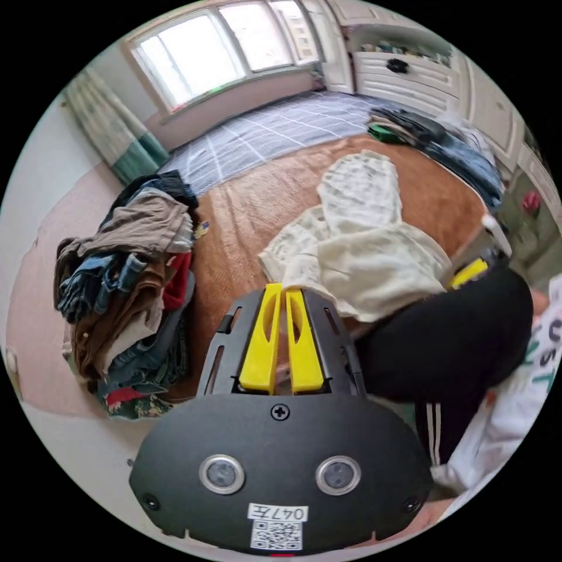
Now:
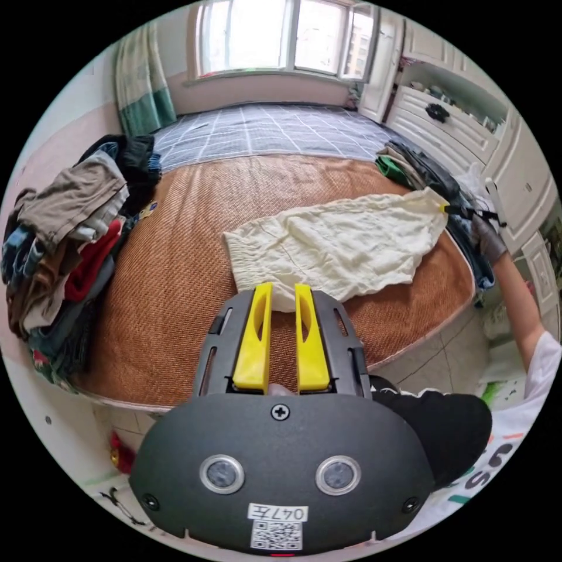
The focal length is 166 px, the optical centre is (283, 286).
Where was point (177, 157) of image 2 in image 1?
[199, 184]
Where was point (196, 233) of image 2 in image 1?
[260, 230]
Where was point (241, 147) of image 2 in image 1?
[253, 158]
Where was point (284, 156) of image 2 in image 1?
[293, 153]
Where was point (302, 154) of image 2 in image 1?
[306, 147]
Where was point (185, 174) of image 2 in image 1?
[219, 193]
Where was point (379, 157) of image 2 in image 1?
[369, 127]
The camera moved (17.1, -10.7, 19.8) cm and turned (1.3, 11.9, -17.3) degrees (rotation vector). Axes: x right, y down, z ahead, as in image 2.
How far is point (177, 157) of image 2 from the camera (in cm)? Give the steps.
Match in image 1: (199, 184)
Lens distortion: too large to triangulate
Depth ≈ 98.7 cm
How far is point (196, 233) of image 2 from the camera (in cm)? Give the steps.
Match in image 1: (260, 230)
Lens distortion: too large to triangulate
Depth ≈ 65.3 cm
